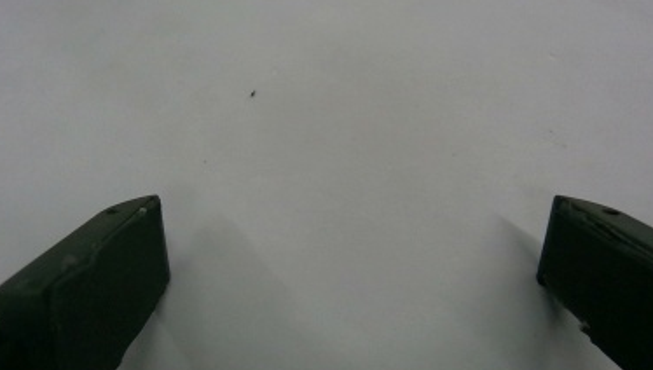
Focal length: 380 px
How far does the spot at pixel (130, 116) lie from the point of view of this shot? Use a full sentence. The z-distance from the camera to the spot at pixel (130, 116) is 117 mm.
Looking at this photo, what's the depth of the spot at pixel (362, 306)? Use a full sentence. Along the camera's viewing axis, the spot at pixel (362, 306) is 92 mm out.
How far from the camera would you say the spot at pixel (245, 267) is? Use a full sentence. The distance from the camera to the spot at pixel (245, 267) is 96 mm.
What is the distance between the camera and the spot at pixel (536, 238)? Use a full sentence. From where the picture was taken, the spot at pixel (536, 238) is about 101 mm away.
